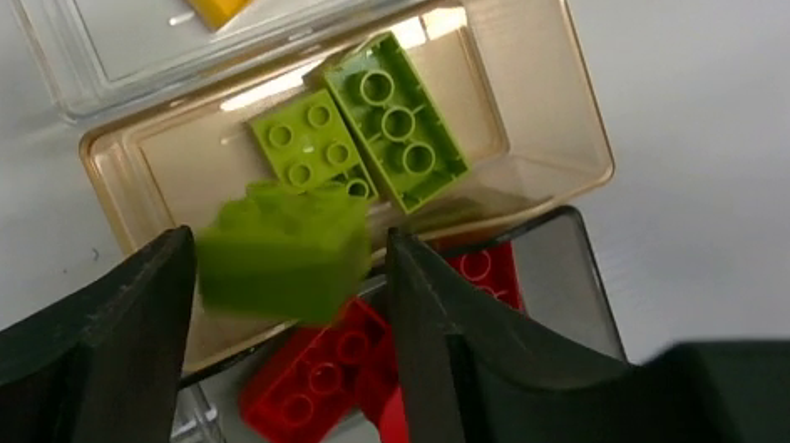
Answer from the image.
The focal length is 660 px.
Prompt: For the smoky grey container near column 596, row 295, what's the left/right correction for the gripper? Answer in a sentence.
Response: The side offset from the fingertips to the smoky grey container near column 596, row 295 works out to 0.105 m right.

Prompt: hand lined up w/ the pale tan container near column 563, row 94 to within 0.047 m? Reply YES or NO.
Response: NO

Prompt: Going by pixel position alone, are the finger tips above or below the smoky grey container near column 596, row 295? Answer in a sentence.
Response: The finger tips appear above the smoky grey container near column 596, row 295 in the image.

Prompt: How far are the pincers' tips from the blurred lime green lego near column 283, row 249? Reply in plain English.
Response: Distance from the fingertips to the blurred lime green lego near column 283, row 249: 0.006 m.

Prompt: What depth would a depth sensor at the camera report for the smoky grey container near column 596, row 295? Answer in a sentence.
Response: Along the camera's viewing axis, the smoky grey container near column 596, row 295 is 0.230 m out.

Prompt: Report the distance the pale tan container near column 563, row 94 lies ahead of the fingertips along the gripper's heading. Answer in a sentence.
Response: The fingertips would draw even with the pale tan container near column 563, row 94 after a forward move of 0.084 m.

